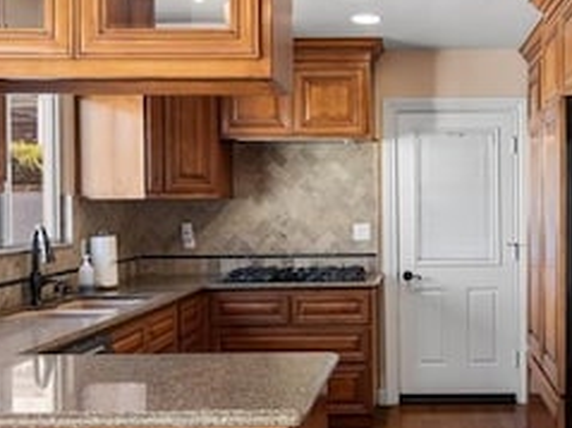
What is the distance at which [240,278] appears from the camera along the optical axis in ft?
17.3

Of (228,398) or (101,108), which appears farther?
(101,108)

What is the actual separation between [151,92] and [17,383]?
0.86 meters

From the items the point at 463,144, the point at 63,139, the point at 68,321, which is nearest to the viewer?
the point at 68,321

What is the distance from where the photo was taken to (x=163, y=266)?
5680 millimetres

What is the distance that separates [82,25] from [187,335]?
262 cm

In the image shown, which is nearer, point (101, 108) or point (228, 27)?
point (228, 27)

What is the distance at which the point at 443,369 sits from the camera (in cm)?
560

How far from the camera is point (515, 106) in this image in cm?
550

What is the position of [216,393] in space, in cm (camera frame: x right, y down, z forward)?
(-16, 43, 202)

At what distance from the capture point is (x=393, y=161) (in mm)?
5615

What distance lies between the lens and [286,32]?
2406 mm

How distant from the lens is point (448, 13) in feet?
14.5

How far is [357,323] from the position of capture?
5.00m

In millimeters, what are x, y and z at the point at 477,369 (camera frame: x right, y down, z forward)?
(1333, 1080, 5561)

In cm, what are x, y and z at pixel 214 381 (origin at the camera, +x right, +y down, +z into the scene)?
(-17, 43, 215)

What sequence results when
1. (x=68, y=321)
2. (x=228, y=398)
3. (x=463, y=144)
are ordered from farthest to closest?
(x=463, y=144) → (x=68, y=321) → (x=228, y=398)

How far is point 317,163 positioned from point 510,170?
134 centimetres

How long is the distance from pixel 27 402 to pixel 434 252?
3921 millimetres

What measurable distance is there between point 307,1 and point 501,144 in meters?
1.97

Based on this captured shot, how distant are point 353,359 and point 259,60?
3208 millimetres

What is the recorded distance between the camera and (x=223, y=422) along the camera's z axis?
1.84 metres

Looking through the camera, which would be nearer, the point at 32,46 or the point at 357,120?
the point at 32,46
